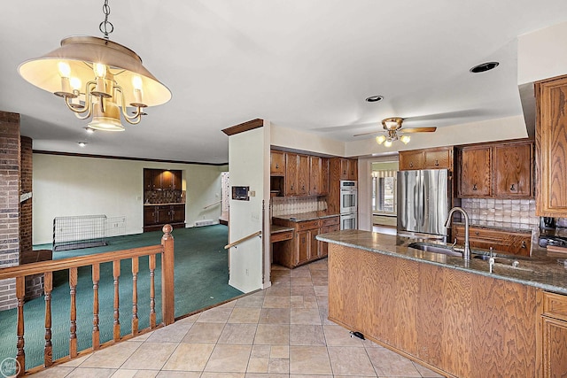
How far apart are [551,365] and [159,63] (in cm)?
342

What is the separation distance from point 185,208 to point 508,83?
965 centimetres

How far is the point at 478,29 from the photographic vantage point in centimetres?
163

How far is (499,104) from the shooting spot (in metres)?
3.16

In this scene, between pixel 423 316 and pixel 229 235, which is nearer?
pixel 423 316

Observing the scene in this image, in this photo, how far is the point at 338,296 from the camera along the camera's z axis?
2.81 meters

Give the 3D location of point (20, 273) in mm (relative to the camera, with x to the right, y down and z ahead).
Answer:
(-1969, 638, 1926)

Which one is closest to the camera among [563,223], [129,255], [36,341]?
[129,255]

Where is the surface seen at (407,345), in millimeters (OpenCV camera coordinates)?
(1084, 1376, 2254)

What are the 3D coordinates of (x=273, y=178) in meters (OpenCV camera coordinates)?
(-0.20, -0.21, 5.03)

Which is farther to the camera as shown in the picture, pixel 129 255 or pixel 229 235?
pixel 229 235

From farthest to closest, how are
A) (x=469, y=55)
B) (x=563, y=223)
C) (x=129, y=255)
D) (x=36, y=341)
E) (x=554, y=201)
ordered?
(x=563, y=223)
(x=36, y=341)
(x=129, y=255)
(x=469, y=55)
(x=554, y=201)

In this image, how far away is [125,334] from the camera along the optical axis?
293cm

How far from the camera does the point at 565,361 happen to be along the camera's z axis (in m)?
1.54

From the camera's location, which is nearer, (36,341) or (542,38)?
(542,38)

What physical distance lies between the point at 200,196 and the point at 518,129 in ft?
31.1

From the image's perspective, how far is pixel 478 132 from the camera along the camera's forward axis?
4031 mm

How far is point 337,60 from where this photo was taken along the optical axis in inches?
80.0

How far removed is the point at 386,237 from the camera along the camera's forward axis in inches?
112

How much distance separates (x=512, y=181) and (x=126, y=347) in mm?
5376

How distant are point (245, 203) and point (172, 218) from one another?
21.5ft

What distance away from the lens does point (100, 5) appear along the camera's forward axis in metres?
1.42

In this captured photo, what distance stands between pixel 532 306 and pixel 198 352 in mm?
2542
